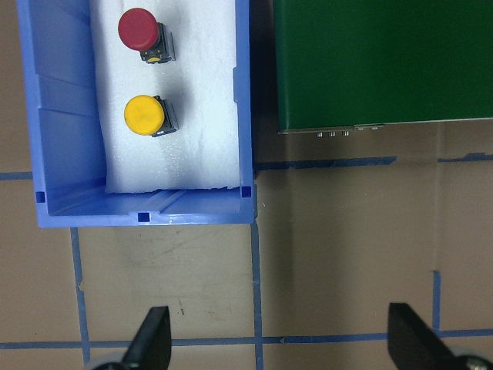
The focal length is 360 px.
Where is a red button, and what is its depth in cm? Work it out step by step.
Pixel: (137, 25)
Endpoints: (123, 14), (153, 44)
Size in the image = √((153 − 123)² + (44 − 14)²) = 42 px
Physical size ≈ 3.8 cm
Distance = focal length × physical size / size in the image = 360 × 3.8 / 42 = 32.6 cm
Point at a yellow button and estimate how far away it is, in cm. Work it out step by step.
Pixel: (144, 112)
Endpoints: (124, 114), (164, 114)
Size in the image = 164 − 124 = 40 px
Physical size ≈ 3.9 cm
Distance = focal length × physical size / size in the image = 360 × 3.9 / 40 = 35.1 cm
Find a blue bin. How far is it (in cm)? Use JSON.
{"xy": [67, 148], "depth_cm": 36.5}
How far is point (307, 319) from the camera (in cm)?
48.6
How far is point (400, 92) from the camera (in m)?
0.375
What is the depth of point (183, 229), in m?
0.474
